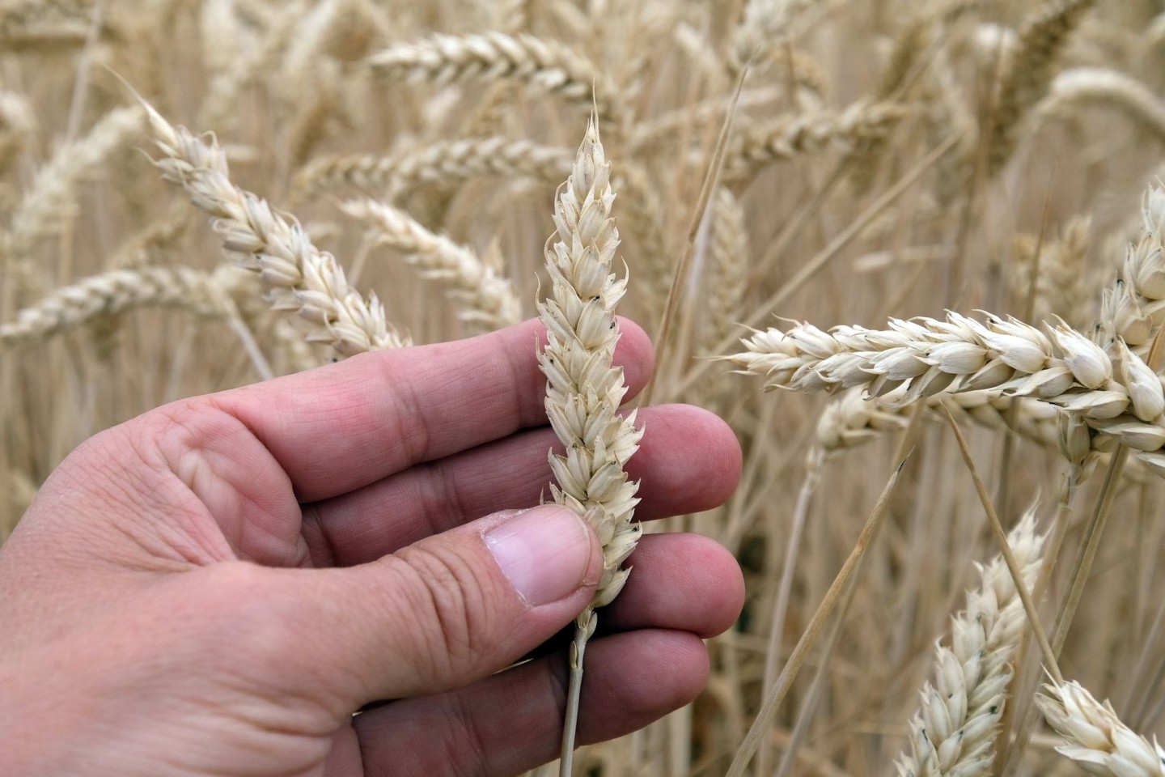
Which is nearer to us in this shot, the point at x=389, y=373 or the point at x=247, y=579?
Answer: point at x=247, y=579
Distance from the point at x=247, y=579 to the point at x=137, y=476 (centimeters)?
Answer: 4.3
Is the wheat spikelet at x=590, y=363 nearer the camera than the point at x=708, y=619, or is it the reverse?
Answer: wheat spikelet at x=590, y=363
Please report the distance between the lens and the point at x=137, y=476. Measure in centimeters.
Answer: 24.8
